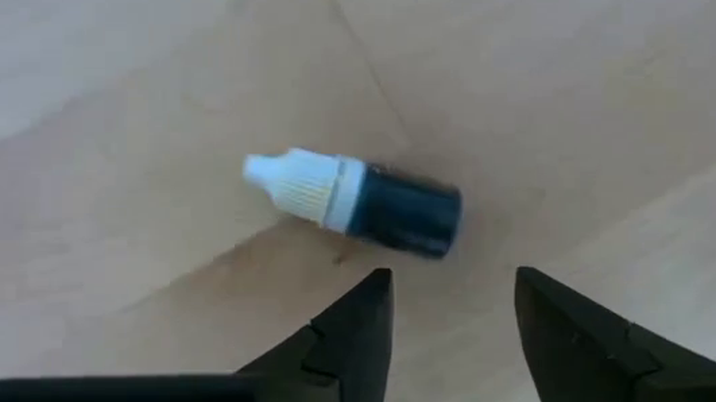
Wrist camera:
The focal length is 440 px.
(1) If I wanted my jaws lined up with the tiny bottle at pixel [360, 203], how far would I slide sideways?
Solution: left 2.1 cm
